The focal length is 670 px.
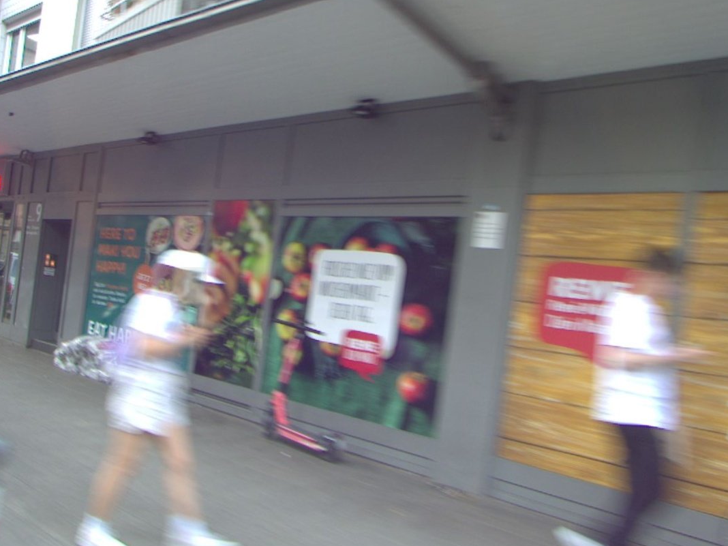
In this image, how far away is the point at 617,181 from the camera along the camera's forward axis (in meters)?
5.46

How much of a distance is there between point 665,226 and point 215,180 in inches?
204

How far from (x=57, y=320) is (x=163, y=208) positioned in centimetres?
403

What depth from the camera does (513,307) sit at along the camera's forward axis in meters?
5.70

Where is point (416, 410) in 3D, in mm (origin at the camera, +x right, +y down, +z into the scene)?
(468, 1214, 6241)

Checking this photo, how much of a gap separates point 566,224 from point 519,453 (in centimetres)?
183

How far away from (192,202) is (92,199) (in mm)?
2532

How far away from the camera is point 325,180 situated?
23.8 feet

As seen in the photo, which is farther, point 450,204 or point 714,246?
point 450,204

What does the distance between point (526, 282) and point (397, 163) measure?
5.85 ft

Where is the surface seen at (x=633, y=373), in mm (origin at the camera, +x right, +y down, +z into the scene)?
(1467, 540, 3898)

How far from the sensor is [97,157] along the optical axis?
10.3m

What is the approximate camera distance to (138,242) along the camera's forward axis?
30.6 ft

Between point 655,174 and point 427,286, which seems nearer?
point 655,174

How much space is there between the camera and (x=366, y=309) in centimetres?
676

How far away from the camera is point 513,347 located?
18.9 feet

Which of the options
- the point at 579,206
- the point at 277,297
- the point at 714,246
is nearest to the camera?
the point at 714,246

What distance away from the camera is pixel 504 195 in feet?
19.4

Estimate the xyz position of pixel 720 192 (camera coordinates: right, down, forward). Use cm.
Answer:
(246, -53, 508)

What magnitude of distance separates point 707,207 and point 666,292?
1516 mm

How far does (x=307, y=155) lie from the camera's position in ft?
24.7

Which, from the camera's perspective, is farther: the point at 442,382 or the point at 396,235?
the point at 396,235

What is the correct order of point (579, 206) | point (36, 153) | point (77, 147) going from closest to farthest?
point (579, 206) → point (77, 147) → point (36, 153)
